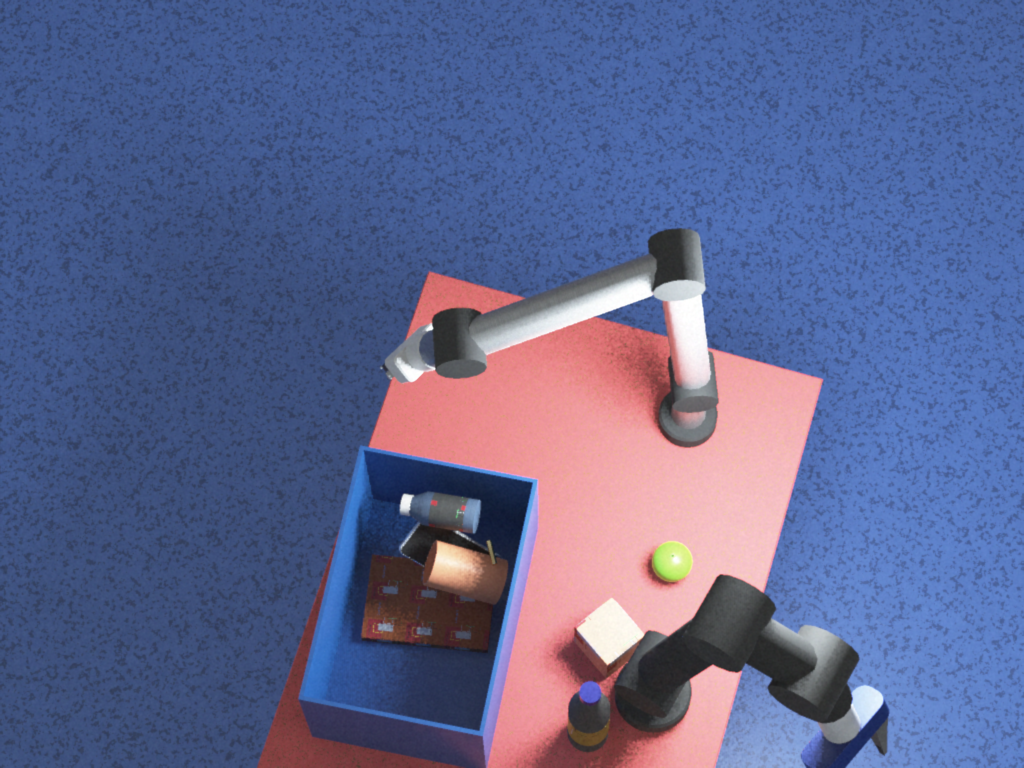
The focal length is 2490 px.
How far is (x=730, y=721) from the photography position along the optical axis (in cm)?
440.5

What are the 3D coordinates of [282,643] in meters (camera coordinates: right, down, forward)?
(-0.411, 0.465, 4.468)

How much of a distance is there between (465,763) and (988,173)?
182.1 centimetres

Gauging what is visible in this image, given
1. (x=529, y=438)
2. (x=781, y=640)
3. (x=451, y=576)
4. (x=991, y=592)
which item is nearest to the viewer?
(x=781, y=640)

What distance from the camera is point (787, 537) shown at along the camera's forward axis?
4.529 meters

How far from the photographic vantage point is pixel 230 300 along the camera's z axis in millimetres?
4715

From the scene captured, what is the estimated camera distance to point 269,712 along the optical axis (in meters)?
4.421

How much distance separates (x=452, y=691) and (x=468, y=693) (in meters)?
0.024

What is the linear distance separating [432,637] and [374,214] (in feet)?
4.326

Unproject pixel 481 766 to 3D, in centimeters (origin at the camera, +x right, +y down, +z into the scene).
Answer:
(-4.4, 55.1, 358.9)

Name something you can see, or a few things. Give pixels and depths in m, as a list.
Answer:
- mug (464, 572): 3.576 m
- book (421, 610): 3.684 m

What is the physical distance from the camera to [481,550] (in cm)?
365.7

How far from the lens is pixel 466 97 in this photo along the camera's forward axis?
4.868 metres

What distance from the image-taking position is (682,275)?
3.223 metres

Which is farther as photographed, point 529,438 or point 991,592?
point 991,592

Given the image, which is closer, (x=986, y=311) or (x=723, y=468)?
(x=723, y=468)

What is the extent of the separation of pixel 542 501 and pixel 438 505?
0.827 feet

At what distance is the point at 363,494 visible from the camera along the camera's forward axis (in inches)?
143.93
